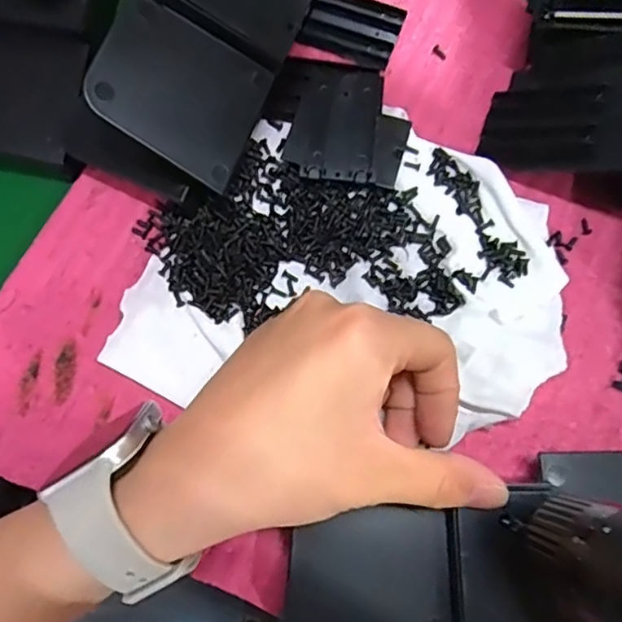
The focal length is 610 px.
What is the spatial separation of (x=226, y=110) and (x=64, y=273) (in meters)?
0.106

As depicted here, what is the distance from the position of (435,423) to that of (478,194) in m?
0.116

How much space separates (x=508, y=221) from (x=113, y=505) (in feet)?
0.685

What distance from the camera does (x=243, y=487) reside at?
19.0 centimetres

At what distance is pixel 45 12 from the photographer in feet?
0.955

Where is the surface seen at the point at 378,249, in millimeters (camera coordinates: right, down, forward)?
(31, -29, 284)

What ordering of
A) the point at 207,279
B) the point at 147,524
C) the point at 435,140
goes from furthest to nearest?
the point at 435,140
the point at 207,279
the point at 147,524

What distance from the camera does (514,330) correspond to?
276 millimetres

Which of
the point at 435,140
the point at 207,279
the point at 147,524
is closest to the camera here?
the point at 147,524

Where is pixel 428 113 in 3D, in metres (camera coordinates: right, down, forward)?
(0.059, -0.099, 0.306)

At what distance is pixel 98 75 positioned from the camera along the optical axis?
25.0 centimetres

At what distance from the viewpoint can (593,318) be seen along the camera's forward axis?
0.282m

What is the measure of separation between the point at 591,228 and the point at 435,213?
7.6 centimetres

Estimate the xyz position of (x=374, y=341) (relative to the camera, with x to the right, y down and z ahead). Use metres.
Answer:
(0.021, 0.010, 0.201)

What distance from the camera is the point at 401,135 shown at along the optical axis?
28.8 centimetres

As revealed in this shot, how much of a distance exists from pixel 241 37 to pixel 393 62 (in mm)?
84

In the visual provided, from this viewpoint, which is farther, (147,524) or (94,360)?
(94,360)

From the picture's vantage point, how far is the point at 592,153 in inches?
10.56

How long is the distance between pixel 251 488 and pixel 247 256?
117 mm

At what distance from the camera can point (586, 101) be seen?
0.906ft

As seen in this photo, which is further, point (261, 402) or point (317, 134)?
point (317, 134)

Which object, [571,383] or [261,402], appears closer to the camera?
[261,402]

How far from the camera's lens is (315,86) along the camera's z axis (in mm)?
297
